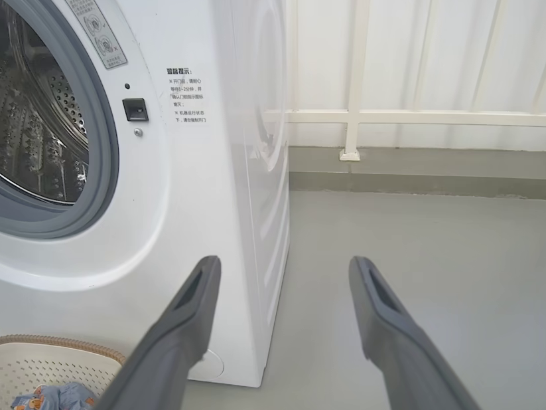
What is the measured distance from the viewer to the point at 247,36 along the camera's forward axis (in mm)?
331

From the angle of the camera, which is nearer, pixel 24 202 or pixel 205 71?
pixel 205 71

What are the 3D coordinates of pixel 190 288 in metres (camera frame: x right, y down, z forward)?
(-0.022, 0.022, 0.086)

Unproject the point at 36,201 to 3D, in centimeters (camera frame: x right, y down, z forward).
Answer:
(-32.9, -0.6, 45.0)

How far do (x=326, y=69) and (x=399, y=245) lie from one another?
0.61 meters

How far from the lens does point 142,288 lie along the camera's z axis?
0.41 meters

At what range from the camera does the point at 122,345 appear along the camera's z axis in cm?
48.7

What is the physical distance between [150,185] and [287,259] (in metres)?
0.51

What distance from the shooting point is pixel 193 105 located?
28.4cm

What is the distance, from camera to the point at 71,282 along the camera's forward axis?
44.7 centimetres

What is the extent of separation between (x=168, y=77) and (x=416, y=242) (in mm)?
768

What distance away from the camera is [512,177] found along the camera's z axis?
101.3 cm

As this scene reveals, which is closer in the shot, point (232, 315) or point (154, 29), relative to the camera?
point (154, 29)

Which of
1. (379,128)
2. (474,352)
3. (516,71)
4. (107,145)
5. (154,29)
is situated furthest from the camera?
(379,128)

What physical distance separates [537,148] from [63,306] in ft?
4.81

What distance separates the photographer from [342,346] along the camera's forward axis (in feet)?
1.93

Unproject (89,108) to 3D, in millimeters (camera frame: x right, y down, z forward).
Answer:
(-176, -92, 313)

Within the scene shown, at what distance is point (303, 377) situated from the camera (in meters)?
0.54

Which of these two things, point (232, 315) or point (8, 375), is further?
point (8, 375)

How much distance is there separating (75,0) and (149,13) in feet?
0.24

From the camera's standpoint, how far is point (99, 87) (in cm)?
30.5

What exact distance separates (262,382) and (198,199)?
0.36 meters

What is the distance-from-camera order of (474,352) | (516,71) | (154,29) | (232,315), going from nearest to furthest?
(154,29) → (232,315) → (474,352) → (516,71)
